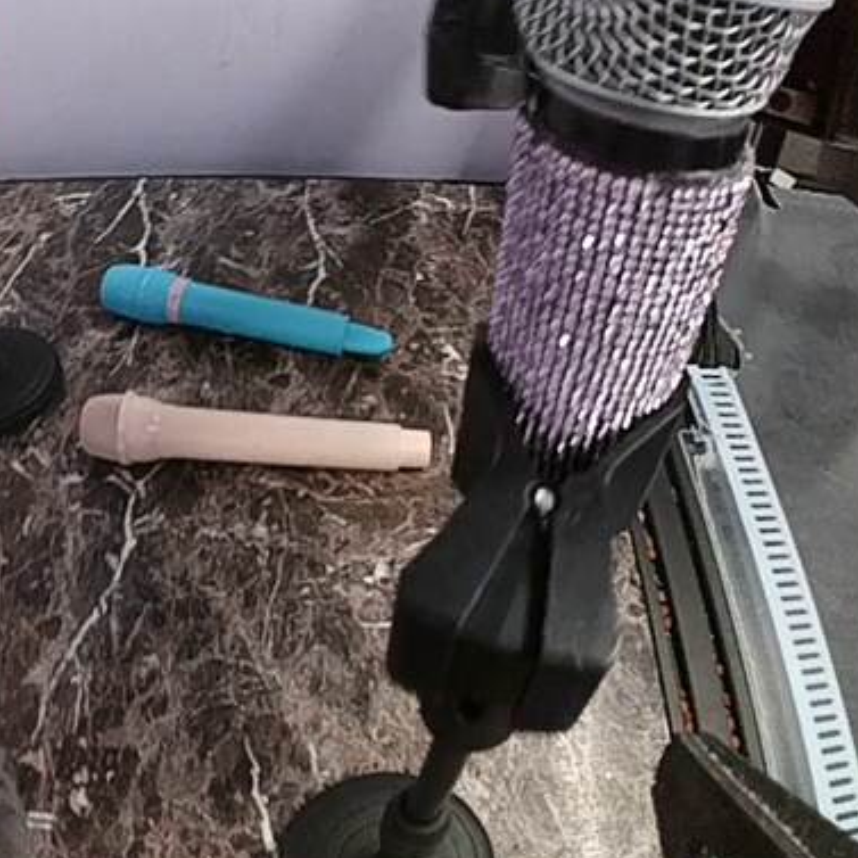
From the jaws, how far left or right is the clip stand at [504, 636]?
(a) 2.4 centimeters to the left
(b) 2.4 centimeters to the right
(b) 2.4 centimeters to the right
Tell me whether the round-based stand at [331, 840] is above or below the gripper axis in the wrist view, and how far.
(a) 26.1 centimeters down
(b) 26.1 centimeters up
(a) 26.1 centimeters down
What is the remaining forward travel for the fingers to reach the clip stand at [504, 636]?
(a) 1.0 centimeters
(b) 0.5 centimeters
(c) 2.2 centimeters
(c) 2.2 centimeters
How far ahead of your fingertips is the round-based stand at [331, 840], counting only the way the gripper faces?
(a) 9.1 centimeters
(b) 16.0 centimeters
(b) 16.0 centimeters
